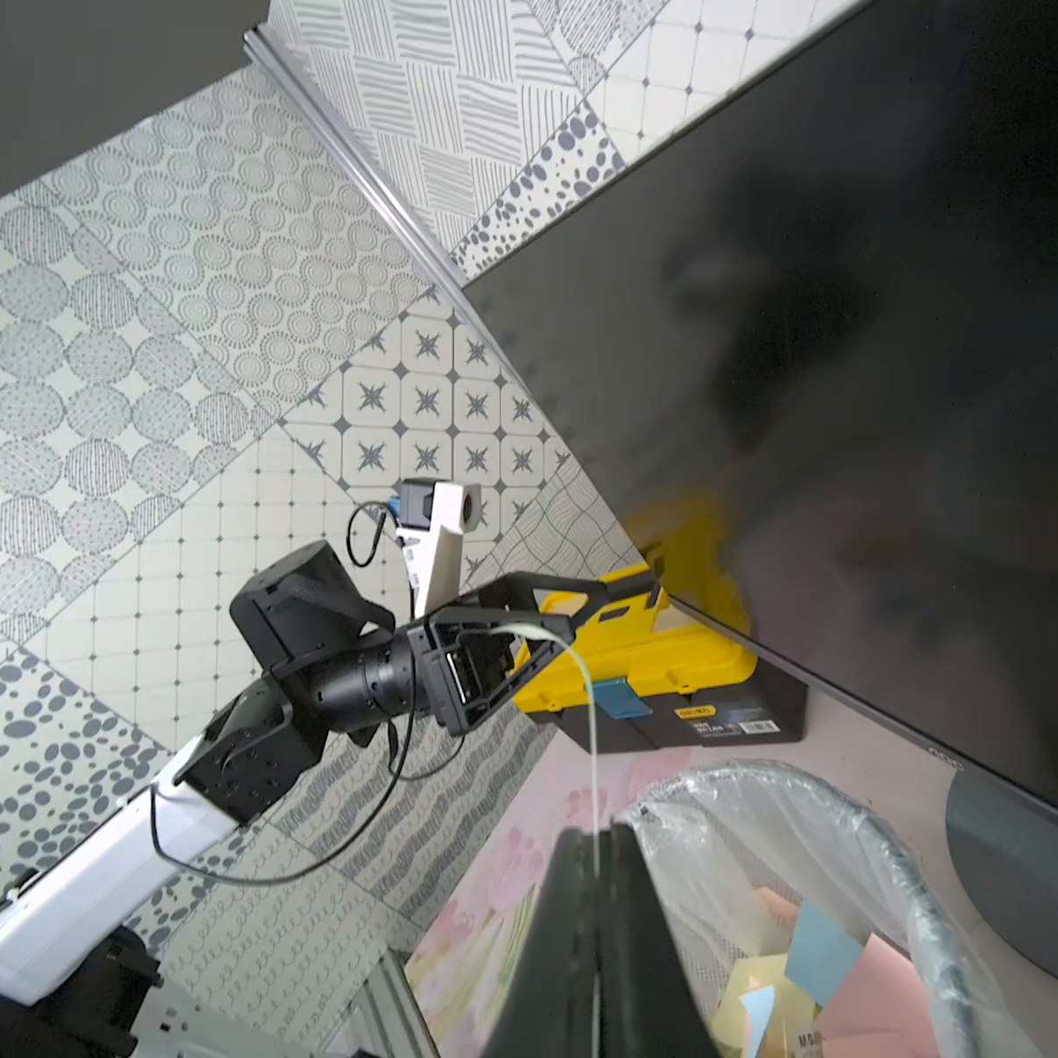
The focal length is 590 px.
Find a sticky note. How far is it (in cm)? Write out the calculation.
Location: (823, 953)
Endpoints: (792, 981), (838, 925)
Size in the image = sqrt((838 - 792)**2 + (981 - 925)**2) = 72 px
Physical size ~ 4.6 cm
Distance from the camera = focal length * physical size / size in the image = 590 * 4.6 / 72 = 37.7 cm
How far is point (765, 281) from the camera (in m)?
0.218
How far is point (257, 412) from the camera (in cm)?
78.6
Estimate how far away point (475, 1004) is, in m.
0.697
